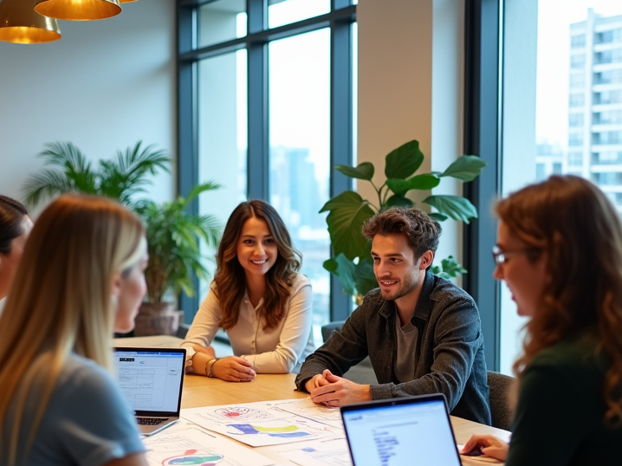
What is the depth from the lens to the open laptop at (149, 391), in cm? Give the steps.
Edges: (147, 347), (147, 436)
Real span across the view ~ 26.3 cm
Span in the image = 436 - 347 = 89 px
Focal length ~ 880 px
Depth = focal length * real span / span in the image = 880 * 26.3 / 89 = 260.0 cm
